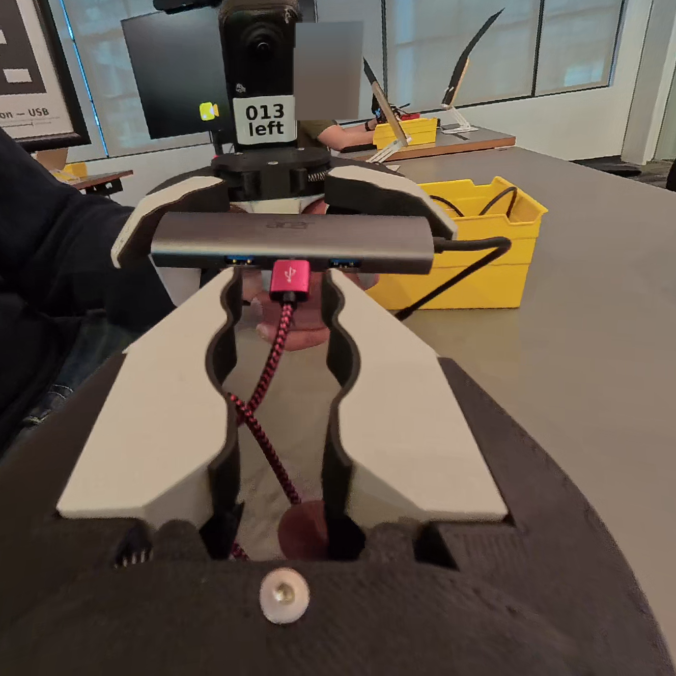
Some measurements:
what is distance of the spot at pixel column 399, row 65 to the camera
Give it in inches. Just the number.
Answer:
177
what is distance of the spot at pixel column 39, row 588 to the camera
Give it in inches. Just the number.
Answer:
2
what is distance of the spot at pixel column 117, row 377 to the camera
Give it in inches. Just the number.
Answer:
3
